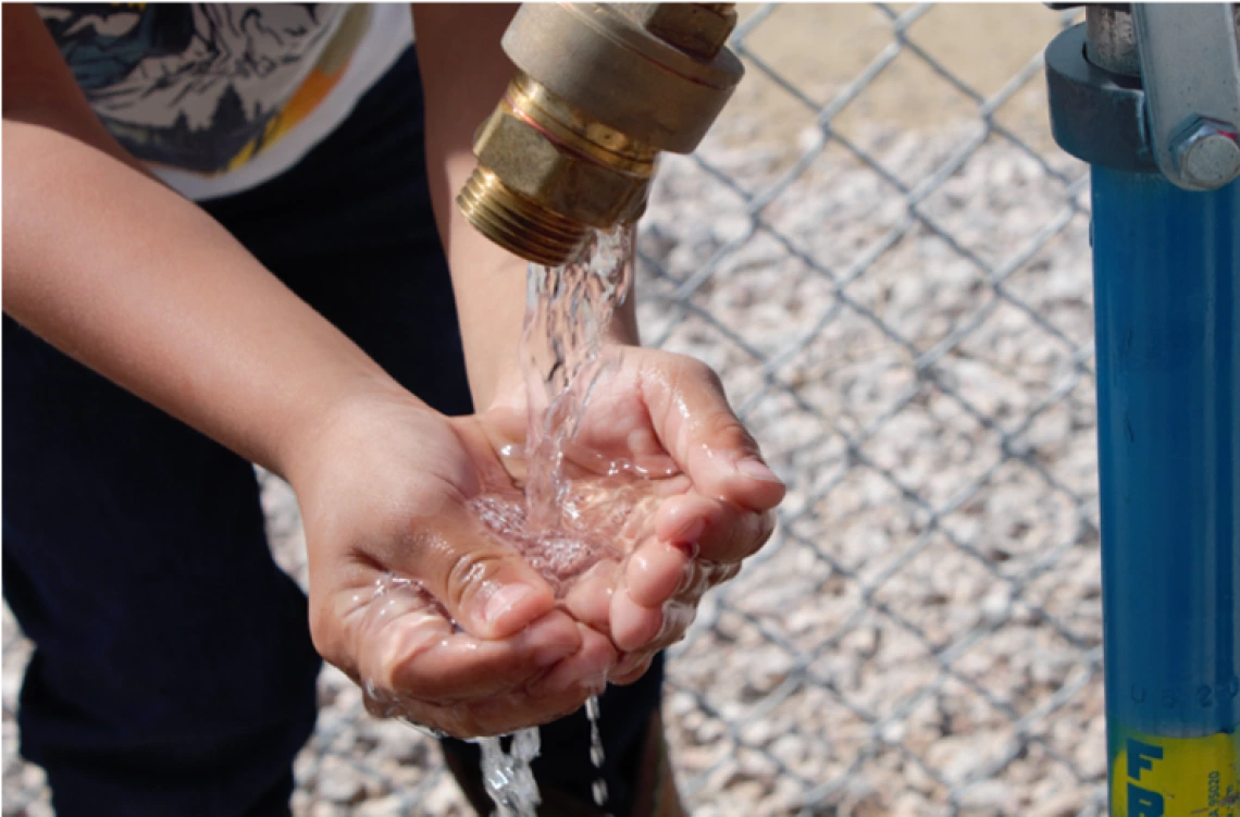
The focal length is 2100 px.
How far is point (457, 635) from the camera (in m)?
0.44
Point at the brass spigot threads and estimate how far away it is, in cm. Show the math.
Position in the image: (520, 221)
Edges: (461, 189), (579, 254)
Size in the image = sqrt((579 - 461)^2 + (254 - 189)^2) = 135 px
Real size: about 2.6 cm
Depth = focal length * real size / size in the image = 2100 * 2.6 / 135 = 40.4 cm
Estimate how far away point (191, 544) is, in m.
0.60
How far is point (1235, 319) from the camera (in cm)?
40.3
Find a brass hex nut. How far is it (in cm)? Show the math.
Position in the image: (558, 174)
Edges: (478, 134), (640, 213)
Size in the image = sqrt((640 - 478)^2 + (213 - 134)^2) = 180 px
Real size: about 3.4 cm
Depth = focal length * real size / size in the image = 2100 * 3.4 / 180 = 39.7 cm
